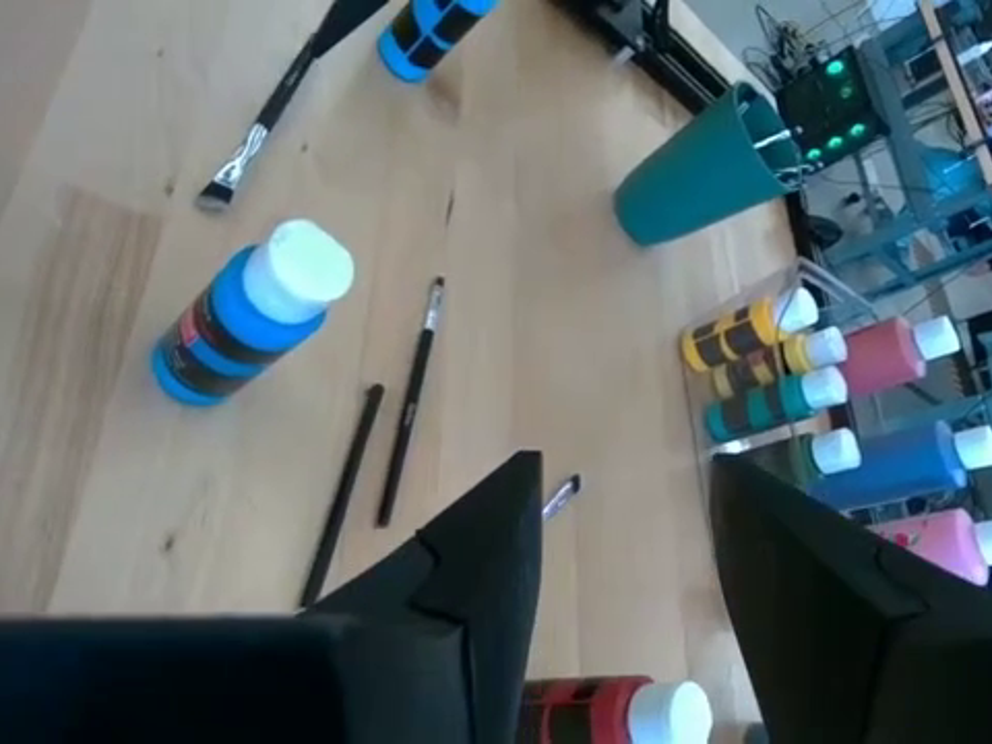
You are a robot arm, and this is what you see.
A curtain drawn sideways across the camera's view hides the red bottle at (893, 348) sooner than the blue bottle at (255, 313). Was it drawn from the right or left? Answer: right
Suppose each object is pasted where the other one was. Is the blue bottle at (255, 313) now to the left or right of the red bottle at (893, 348)? Answer: right
If a flash went off at the camera, which object would its light reach first, the red bottle at (893, 348) or the blue bottle at (255, 313)? Answer: the blue bottle
